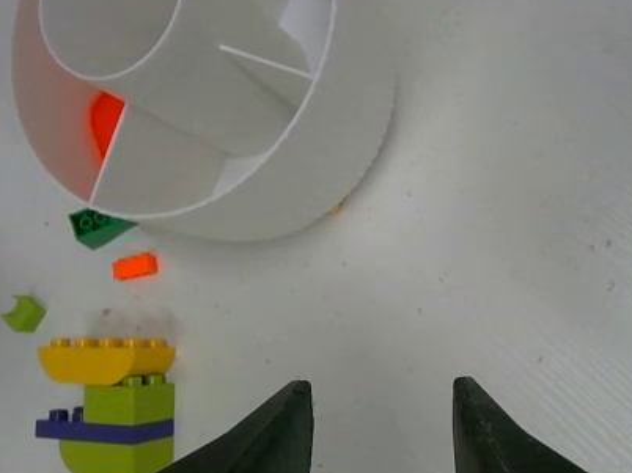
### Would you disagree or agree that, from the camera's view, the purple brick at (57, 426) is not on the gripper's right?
agree

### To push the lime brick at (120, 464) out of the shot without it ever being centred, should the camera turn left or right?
right

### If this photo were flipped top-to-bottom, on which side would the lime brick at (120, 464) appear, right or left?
left

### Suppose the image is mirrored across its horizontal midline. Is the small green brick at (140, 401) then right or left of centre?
left

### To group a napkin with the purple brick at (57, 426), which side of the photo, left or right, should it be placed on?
left

